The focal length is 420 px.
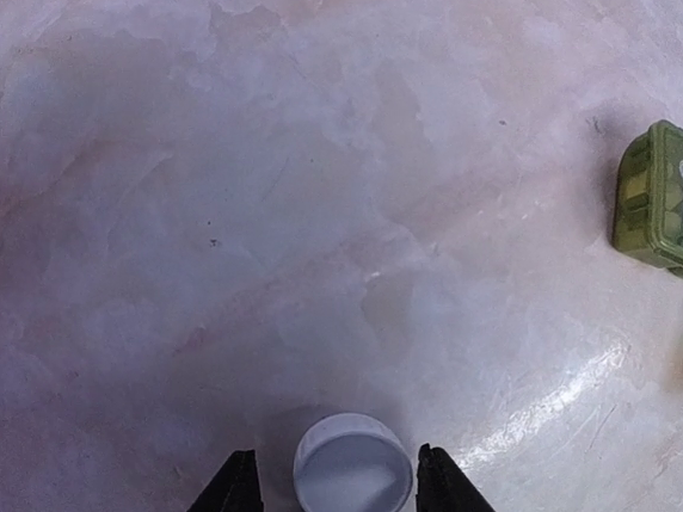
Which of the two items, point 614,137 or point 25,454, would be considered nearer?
point 25,454

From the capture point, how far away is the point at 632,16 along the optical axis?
0.421 feet

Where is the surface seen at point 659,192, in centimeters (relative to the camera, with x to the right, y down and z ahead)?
(8.9, -1.8, 9.4)

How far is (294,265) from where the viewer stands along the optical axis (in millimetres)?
108

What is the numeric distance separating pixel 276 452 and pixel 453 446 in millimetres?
48

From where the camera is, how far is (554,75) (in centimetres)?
12.0

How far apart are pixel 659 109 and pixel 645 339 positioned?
0.087 m

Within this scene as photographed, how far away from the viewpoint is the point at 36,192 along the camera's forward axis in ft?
0.343

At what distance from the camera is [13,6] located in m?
0.110

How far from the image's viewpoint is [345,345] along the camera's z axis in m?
0.107

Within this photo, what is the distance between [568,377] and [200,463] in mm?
108

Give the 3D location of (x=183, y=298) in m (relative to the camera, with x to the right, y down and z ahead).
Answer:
(-0.041, 0.011, 0.105)

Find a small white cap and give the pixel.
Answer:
(352, 488)

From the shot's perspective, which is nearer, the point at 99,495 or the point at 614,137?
the point at 99,495

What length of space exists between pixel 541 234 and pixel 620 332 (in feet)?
0.141

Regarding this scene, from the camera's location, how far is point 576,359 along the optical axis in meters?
0.111

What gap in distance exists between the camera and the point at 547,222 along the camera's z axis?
114mm
